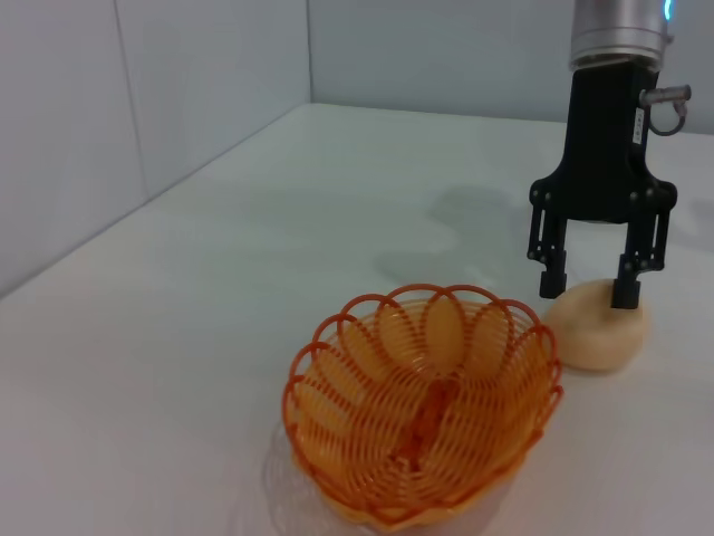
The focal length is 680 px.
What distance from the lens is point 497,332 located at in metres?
0.408

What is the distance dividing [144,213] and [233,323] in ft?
0.706

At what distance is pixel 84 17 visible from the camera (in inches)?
21.21

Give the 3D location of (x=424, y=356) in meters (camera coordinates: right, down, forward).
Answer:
(0.046, 0.052, 0.412)

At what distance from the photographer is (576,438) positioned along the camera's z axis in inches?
14.82

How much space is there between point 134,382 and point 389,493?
184mm

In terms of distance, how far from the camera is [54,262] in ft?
1.831

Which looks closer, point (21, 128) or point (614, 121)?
point (614, 121)

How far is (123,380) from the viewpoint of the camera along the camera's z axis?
0.423 metres

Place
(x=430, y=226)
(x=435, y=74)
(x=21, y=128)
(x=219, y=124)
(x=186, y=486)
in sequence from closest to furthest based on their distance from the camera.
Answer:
(x=186, y=486)
(x=21, y=128)
(x=430, y=226)
(x=219, y=124)
(x=435, y=74)

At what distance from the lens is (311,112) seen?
36.42 inches

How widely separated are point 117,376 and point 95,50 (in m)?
0.285

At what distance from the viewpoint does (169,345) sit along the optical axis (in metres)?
0.455

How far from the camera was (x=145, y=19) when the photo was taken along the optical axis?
0.607m

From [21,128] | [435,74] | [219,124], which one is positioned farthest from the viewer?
[435,74]

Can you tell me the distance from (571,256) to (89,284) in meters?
0.384

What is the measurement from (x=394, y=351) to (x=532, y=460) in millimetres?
98

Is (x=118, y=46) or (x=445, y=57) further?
(x=445, y=57)

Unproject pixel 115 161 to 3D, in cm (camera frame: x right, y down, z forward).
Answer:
(-20.6, -9.7, 60.4)

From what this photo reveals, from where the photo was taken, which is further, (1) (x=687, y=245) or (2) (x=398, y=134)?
(2) (x=398, y=134)

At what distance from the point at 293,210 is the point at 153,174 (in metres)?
0.141

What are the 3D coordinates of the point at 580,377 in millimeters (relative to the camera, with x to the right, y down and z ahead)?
(143, 66, 423)

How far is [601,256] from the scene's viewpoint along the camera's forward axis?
56.1cm
